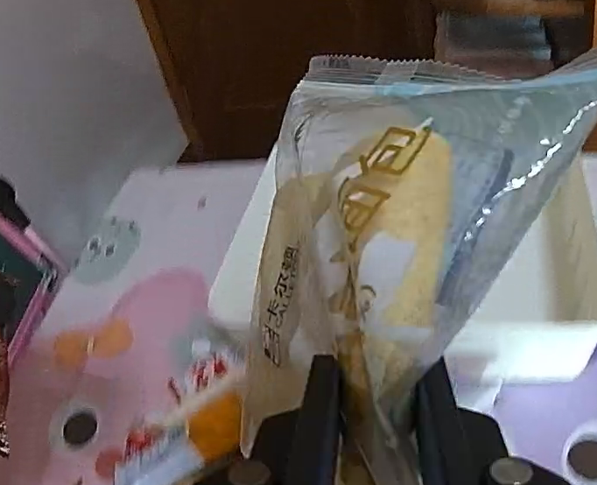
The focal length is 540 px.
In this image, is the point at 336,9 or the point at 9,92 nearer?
the point at 9,92

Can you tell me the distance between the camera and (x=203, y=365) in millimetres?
490

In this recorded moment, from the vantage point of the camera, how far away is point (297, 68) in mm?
1597

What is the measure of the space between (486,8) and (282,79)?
2.906 feet

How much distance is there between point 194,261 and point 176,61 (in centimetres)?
130.7

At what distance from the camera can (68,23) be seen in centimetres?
127.4

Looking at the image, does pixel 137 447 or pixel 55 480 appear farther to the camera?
pixel 55 480

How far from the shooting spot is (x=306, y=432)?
8.5 centimetres

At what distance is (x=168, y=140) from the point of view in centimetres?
180.5

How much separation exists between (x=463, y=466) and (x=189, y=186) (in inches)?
25.98

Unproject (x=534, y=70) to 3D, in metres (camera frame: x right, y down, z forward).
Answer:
(0.519, -0.388, 1.069)

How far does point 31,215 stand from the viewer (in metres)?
1.21

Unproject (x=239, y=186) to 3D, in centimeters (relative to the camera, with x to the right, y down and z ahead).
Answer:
(-7.6, -7.1, 67.7)

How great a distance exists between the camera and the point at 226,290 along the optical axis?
44.9cm

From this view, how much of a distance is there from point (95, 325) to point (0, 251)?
1.130 ft

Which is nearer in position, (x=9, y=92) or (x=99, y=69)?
(x=9, y=92)

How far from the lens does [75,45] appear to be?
4.315 feet
